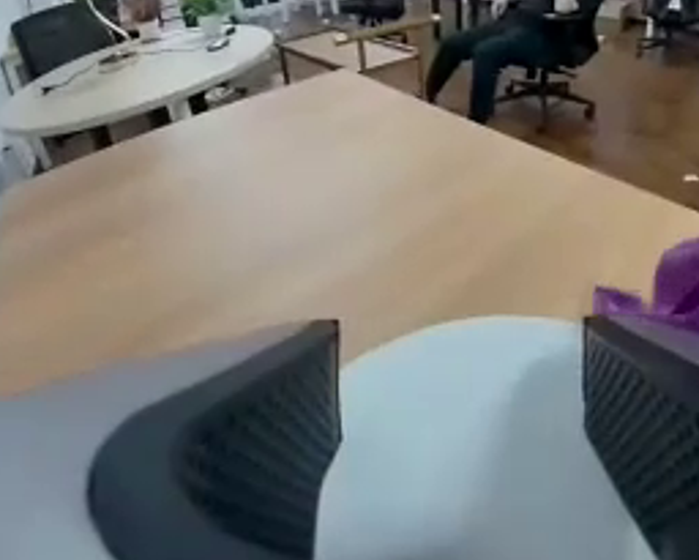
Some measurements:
Between point (629, 446) and point (683, 359), the lens is nearest to point (683, 359).
Between point (462, 42) and point (318, 378), the lens is nearest to point (318, 378).
Between point (610, 457) and point (648, 348), the lens is nearest to point (648, 348).
From point (462, 42) to point (318, 378) it is 2.094 metres.
Going straight from point (637, 424) to point (648, 348) covers 0.018 metres.
The distance from the camera to point (637, 424) comes out to 0.078 metres.
